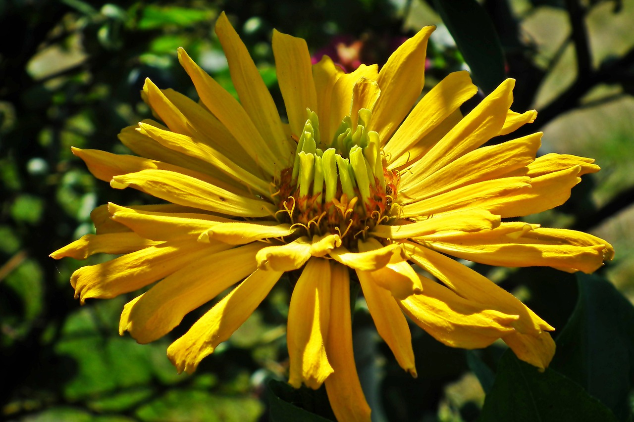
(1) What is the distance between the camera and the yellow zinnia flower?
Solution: 182 millimeters
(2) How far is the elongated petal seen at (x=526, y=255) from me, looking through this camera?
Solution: 158 millimeters
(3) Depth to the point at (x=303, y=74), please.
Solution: 187 millimeters
